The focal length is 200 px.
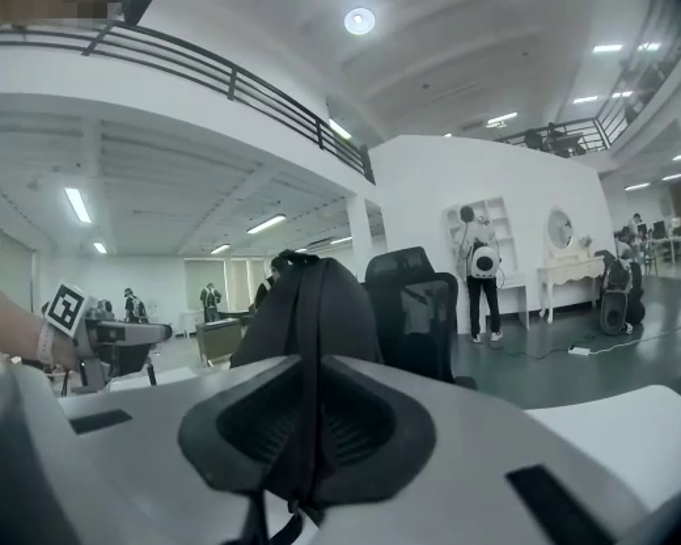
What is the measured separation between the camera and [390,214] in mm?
3676

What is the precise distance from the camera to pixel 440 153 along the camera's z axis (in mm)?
3008

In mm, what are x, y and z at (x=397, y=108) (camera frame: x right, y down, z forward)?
(1854, -4850, 4740)

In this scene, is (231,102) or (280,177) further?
(280,177)

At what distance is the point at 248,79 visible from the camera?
1.646m

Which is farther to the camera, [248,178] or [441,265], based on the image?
[441,265]

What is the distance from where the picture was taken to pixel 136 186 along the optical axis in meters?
1.702

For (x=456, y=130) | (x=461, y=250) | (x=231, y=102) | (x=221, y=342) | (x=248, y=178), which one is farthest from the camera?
(x=456, y=130)

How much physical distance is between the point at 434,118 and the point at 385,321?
7.230 meters

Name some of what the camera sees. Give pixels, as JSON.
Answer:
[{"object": "backpack", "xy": [308, 300]}]

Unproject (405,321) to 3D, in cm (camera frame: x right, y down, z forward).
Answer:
(31.7, 24.1, 95.4)

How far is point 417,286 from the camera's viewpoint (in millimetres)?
932

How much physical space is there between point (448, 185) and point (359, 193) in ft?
5.039

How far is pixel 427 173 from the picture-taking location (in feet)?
10.397

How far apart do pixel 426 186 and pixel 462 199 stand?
2.219ft

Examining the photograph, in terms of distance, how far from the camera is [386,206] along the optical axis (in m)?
3.718

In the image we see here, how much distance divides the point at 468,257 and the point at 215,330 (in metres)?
4.743

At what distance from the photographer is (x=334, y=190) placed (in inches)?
109.94
